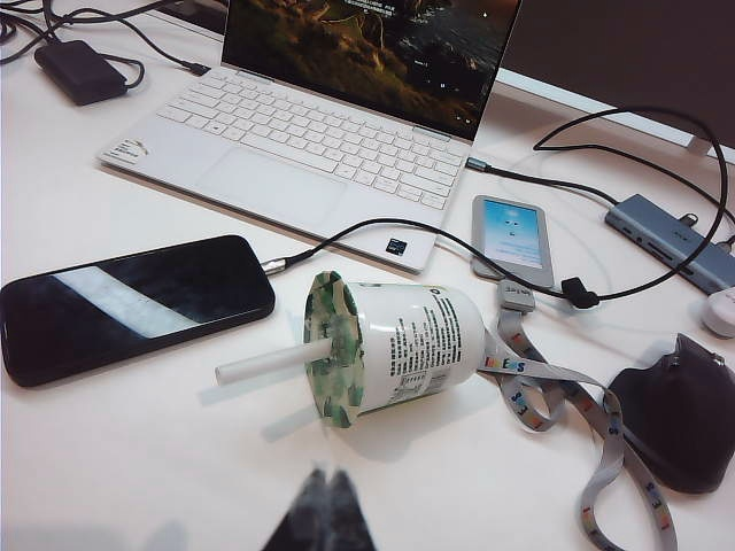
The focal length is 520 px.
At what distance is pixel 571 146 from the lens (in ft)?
1.960

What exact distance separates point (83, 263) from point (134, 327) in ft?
0.262

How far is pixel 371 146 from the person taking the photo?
520 mm

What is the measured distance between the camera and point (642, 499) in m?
0.317

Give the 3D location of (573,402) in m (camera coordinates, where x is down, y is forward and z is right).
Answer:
(0.087, 0.356, 0.135)

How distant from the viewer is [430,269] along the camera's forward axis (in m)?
0.426

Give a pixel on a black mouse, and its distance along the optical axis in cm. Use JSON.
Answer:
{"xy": [678, 413], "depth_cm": 32.4}

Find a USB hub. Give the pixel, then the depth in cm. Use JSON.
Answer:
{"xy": [672, 241], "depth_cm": 47.6}

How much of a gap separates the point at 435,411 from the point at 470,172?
0.916 ft

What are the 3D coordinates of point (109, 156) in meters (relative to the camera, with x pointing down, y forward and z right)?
(-0.100, 0.449, -0.226)

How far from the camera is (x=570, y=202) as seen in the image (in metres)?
0.522

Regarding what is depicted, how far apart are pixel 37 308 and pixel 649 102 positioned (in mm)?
645

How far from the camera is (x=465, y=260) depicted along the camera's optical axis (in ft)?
1.446

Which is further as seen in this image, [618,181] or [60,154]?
[618,181]

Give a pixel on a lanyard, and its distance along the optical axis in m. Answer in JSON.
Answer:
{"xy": [574, 402], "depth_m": 0.355}

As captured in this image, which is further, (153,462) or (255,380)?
(255,380)

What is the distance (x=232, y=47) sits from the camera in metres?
0.581

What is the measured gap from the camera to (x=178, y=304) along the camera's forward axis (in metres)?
0.352

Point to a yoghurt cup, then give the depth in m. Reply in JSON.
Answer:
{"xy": [391, 344], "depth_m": 0.278}

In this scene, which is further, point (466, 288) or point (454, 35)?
point (454, 35)

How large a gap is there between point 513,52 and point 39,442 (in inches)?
24.47
